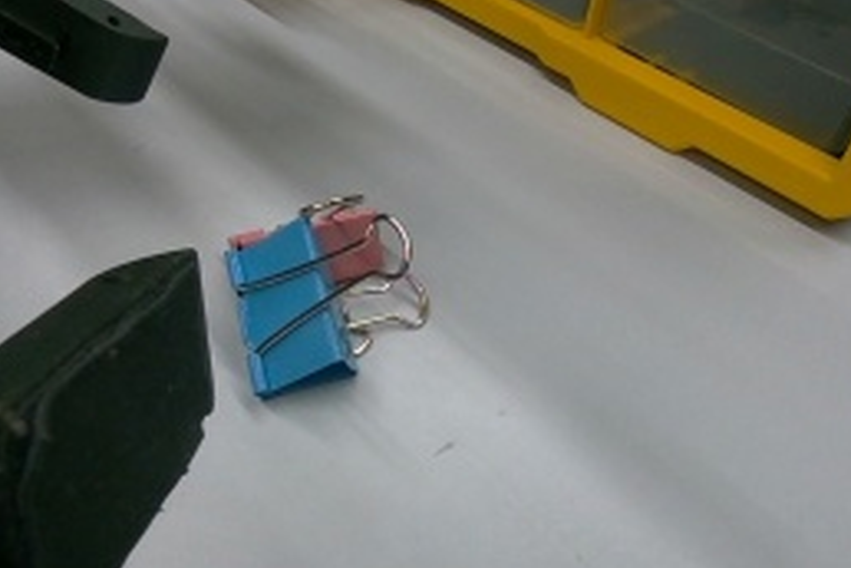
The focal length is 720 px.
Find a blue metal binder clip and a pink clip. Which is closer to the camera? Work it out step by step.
Blue metal binder clip: pixel (305, 338), depth ~ 18.8 cm
Pink clip: pixel (344, 229), depth ~ 21.2 cm
Compare the depths: 18.8 < 21.2
Answer: blue metal binder clip
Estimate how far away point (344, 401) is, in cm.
19.3
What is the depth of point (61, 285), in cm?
21.2
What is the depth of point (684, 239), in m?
0.260
